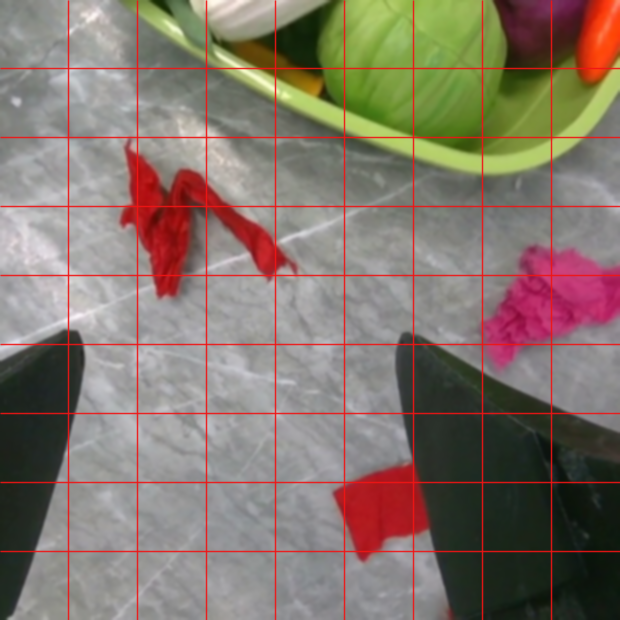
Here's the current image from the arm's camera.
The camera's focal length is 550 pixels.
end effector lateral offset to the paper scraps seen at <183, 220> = Left by 38 mm.
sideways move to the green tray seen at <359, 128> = Right by 52 mm.
